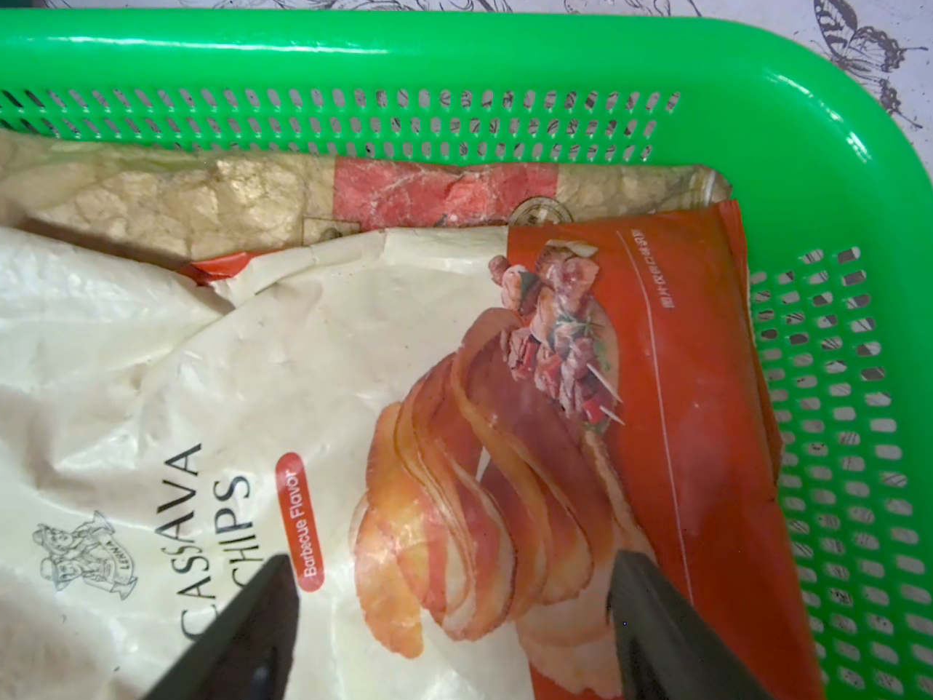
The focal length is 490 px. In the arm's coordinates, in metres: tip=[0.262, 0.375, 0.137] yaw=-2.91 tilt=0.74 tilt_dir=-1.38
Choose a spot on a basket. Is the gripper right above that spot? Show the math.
Basket: pixel (439, 87)
Where the gripper would land: (454, 539)
Offset right in the picture ~ -0.007 m
Offset up in the picture ~ 0.132 m
Picture right, in the arm's axes = (cos(yaw), sin(yaw)) = (cos(-2.91), sin(-2.91)) = (-0.973, -0.230)
Picture up, in the arm's axes = (-sin(yaw), cos(yaw)) = (0.230, -0.973)
Move = offset right * picture right + offset up * picture up = -0.007 * (-0.973, -0.230) + 0.132 * (0.230, -0.973) = (0.037, -0.127) m
New position = tip + move = (0.262, 0.375) + (0.037, -0.127) = (0.299, 0.248) m
Length of the move = sqrt(0.037**2 + (-0.127)**2) = 0.132 m
Lined up (within 0.02 m)? 0.132 >= 0.02, so no
